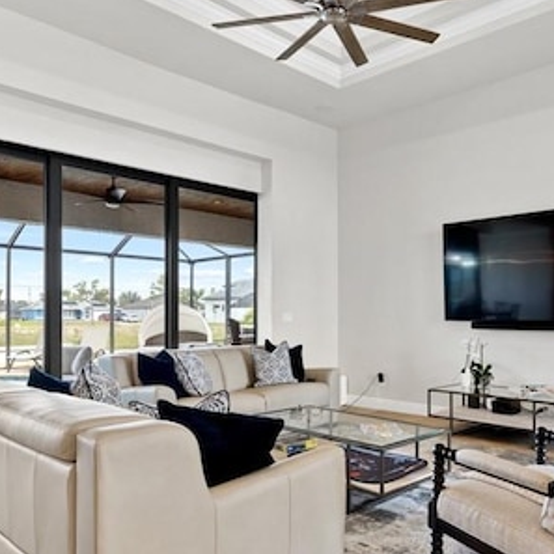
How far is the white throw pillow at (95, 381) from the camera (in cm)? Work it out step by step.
Opposite edges: (70, 389), (119, 389)
Real span: about 26.8 cm
Span in the image = 119 - 70 = 49 px
Focal length: about 560 px
Depth = focal length * real span / span in the image = 560 * 26.8 / 49 = 306.3 cm
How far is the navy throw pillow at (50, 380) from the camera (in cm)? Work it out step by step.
Opposite edges: (27, 374), (70, 386)
Real span: about 21.0 cm
Span in the image = sqrt((70 - 27)^2 + (386 - 374)^2) = 45 px
Depth = focal length * real span / span in the image = 560 * 21.0 / 45 = 261.3 cm
